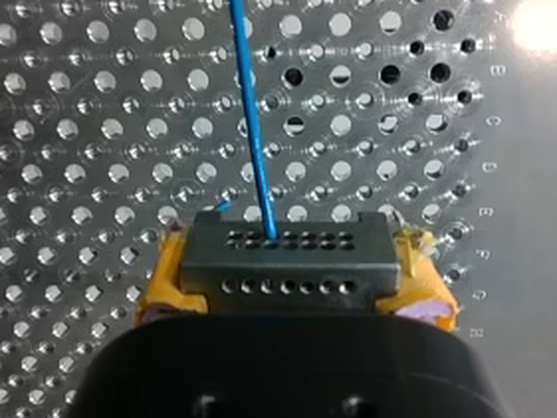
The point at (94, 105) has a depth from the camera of two hundred sixty-nine millimetres.
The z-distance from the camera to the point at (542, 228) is two hundred eighty-four millimetres.
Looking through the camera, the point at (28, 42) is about two hundred sixty-two millimetres away.
